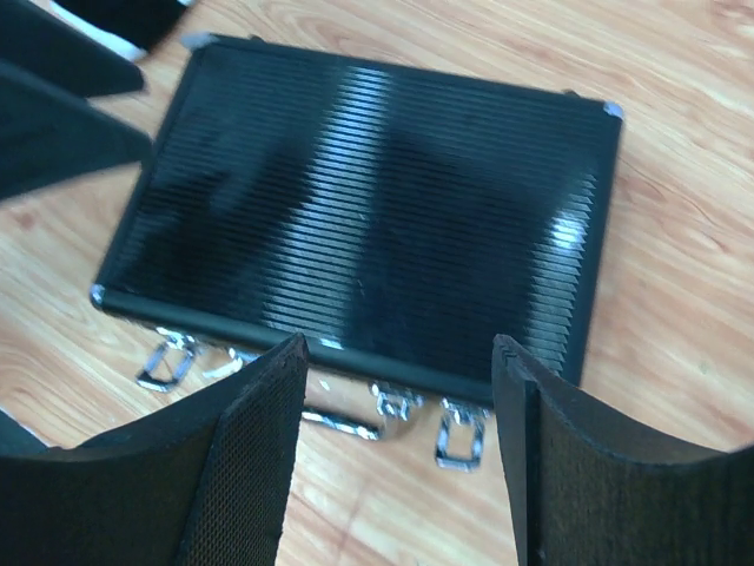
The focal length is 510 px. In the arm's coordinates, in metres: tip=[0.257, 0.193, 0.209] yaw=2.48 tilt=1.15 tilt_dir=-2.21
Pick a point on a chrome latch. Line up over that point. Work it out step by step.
Chrome latch: at (462, 415)
Where the gripper would land: (424, 384)
Gap right in the image ≈ 0.021 m
Gap up in the image ≈ -0.017 m
Image right, in the arm's axes = (cos(yaw), sin(yaw)) = (cos(2.48), sin(2.48)) = (-0.789, 0.614)
Image up, in the arm's axes = (-sin(yaw), cos(yaw)) = (-0.614, -0.789)
Move = gap right · image right + gap up · image up = 0.021 · (-0.789, 0.614) + (-0.017) · (-0.614, -0.789) = (-0.006, 0.026) m
Target = tip + move = (0.257, 0.193) + (-0.006, 0.026) = (0.251, 0.219) m
Length of the move = √((-0.006)² + 0.026²) = 0.027 m
Lined up to begin with (within 0.02 m)? 0.027 ≥ 0.02, so no
